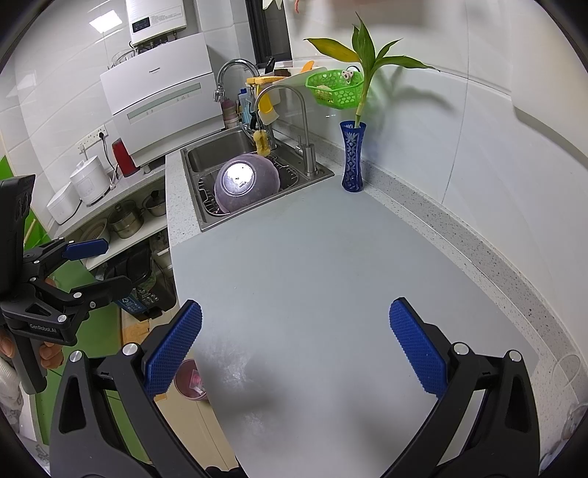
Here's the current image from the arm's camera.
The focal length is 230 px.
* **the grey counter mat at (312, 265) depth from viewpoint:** 419 millimeters
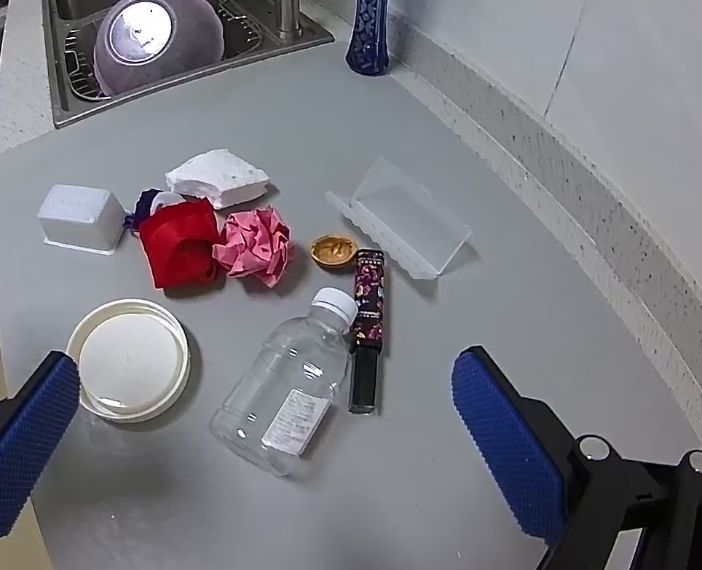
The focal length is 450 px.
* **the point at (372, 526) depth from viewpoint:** 268 millimeters
